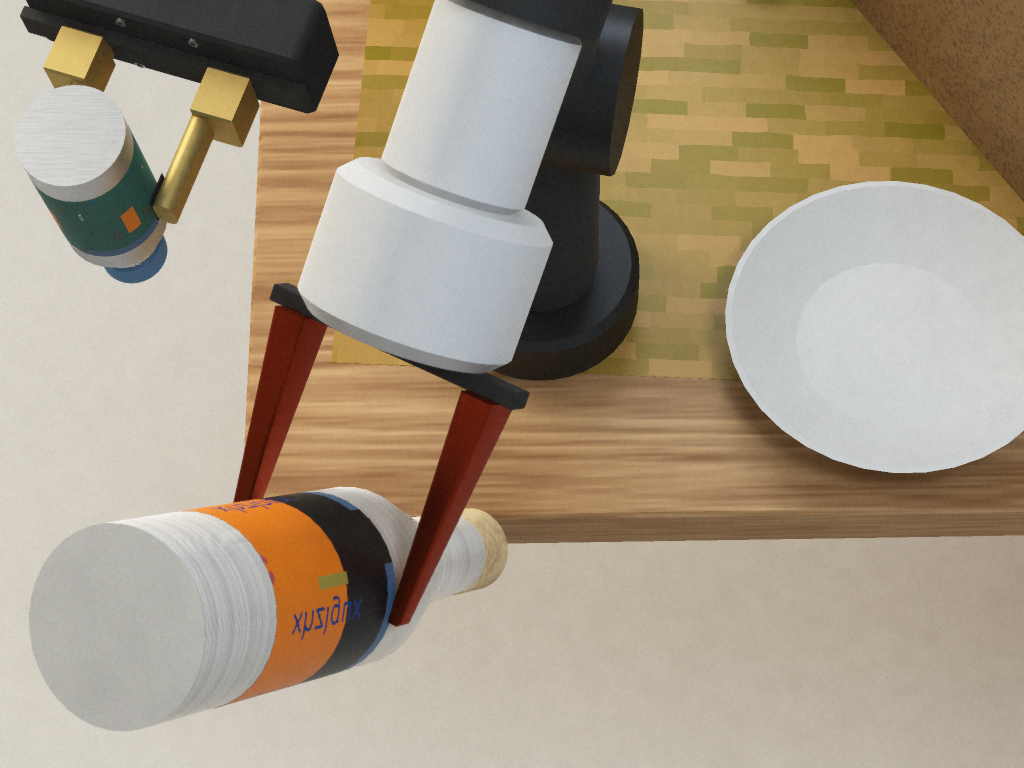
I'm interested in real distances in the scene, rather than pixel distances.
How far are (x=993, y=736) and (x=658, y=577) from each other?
0.305 m

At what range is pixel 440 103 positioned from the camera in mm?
793

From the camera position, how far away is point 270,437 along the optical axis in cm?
84.5

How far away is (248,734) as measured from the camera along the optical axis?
2.123 metres

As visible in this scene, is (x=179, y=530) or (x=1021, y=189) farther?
(x=1021, y=189)

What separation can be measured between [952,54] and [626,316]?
220 millimetres

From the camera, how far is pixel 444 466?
815 millimetres

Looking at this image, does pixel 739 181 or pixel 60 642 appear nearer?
pixel 60 642

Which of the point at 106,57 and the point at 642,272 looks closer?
the point at 106,57

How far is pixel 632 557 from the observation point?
7.204 ft

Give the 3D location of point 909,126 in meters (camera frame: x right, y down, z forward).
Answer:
(0.207, -0.134, 1.349)

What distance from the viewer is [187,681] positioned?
0.732 m

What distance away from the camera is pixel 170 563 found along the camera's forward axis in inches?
28.85

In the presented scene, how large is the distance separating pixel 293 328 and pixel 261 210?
19.86 inches

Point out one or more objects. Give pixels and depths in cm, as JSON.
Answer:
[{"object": "bottle", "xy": [93, 180], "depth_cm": 104.4}]

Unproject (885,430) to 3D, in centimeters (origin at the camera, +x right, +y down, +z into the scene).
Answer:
(18.1, 2.3, 125.4)

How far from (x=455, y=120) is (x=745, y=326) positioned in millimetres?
498

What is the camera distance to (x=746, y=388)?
4.088ft
